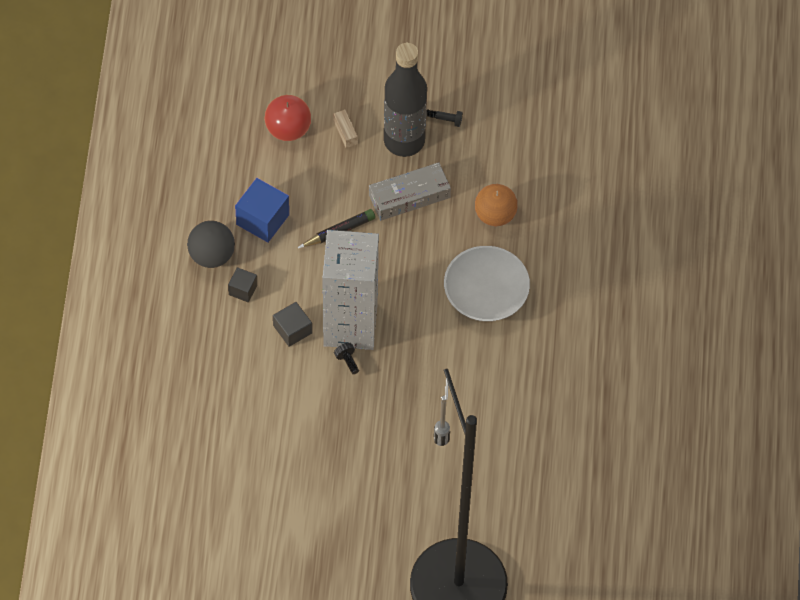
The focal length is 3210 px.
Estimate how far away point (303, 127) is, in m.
4.581
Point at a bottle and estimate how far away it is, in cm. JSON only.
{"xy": [405, 104], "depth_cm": 448.5}
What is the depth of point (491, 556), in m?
4.298
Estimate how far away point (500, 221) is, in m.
4.522
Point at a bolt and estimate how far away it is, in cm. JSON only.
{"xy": [347, 356], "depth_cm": 443.2}
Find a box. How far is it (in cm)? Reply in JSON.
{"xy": [350, 289], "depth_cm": 430.9}
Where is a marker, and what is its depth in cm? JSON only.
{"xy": [342, 227], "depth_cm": 453.4}
